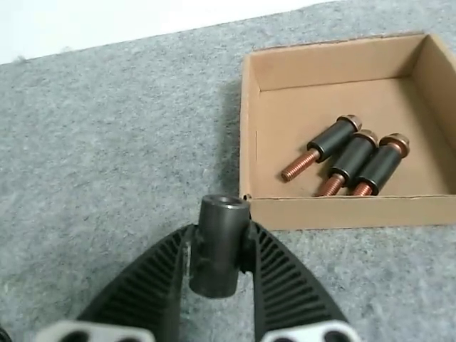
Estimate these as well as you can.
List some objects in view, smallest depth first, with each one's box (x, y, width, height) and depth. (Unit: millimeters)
copper bolt: [352, 182, 21, 14], 205 mm
copper bolt: [316, 173, 30, 24], 211 mm
copper bolt: [281, 149, 39, 33], 230 mm
cardboard box: [240, 33, 216, 197], 283 mm

